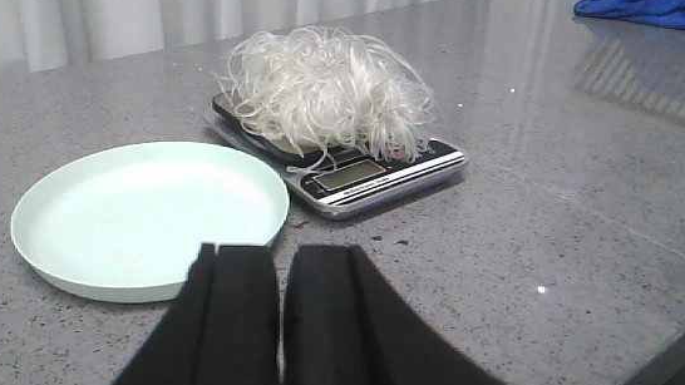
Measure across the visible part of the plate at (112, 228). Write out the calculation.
True size: about 17.6 cm
Edge pixels: (11, 221), (282, 221)
Size in pixels = 282 - 11 = 271 px
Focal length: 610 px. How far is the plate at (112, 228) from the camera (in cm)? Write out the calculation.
Distance = focal length * true size / size in pixels = 610 * 17.6 / 271 = 39.6 cm
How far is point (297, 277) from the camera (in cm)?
10.5
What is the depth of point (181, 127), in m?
0.583
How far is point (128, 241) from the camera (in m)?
0.409
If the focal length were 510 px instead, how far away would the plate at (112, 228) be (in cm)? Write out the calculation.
Distance = focal length * true size / size in pixels = 510 * 17.6 / 271 = 33.1 cm
